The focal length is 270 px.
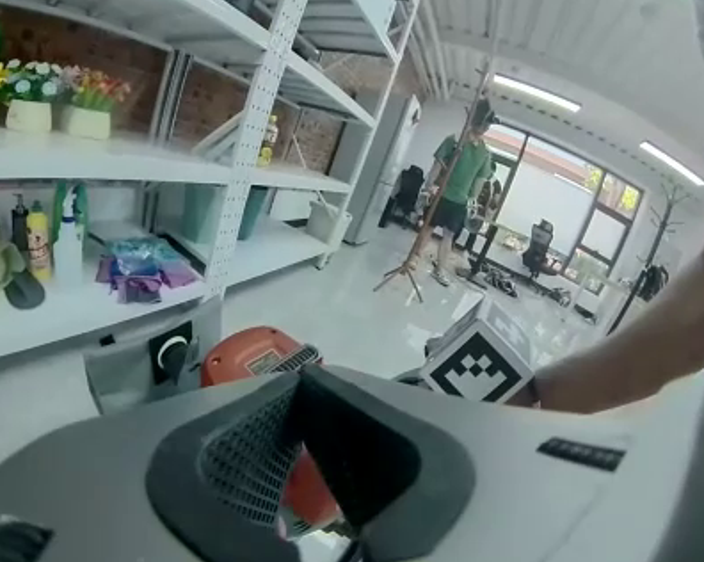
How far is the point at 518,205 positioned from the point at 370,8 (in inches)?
199.32

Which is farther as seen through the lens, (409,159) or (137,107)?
(409,159)

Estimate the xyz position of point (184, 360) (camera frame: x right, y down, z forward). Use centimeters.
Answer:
(-25.4, 13.2, 36.4)

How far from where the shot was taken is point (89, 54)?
477 mm

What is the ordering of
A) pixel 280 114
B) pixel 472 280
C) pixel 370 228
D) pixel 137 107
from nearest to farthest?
1. pixel 137 107
2. pixel 280 114
3. pixel 370 228
4. pixel 472 280

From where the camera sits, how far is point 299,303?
140.0 cm

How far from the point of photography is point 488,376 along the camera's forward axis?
0.665ft

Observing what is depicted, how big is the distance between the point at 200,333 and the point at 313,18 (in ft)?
5.21

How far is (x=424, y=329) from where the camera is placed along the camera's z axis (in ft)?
5.56

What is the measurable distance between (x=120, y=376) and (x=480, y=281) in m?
3.67

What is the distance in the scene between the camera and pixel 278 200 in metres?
1.95

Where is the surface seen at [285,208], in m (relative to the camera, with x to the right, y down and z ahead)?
(-0.541, -0.593, 2.110)

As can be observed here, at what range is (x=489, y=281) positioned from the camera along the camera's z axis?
359.6 cm

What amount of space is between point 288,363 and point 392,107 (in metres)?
2.45

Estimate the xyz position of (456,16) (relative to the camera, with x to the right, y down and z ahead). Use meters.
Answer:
(1.410, -3.019, 2.281)

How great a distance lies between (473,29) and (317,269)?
351.3cm

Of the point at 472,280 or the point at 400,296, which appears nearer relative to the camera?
the point at 400,296

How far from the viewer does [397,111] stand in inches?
83.41

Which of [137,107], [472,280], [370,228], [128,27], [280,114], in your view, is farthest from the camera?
[472,280]

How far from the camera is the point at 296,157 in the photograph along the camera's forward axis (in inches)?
72.36

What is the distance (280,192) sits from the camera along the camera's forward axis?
1919 millimetres

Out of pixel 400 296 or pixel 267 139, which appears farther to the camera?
pixel 400 296

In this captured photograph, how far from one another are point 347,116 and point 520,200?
4.70 metres
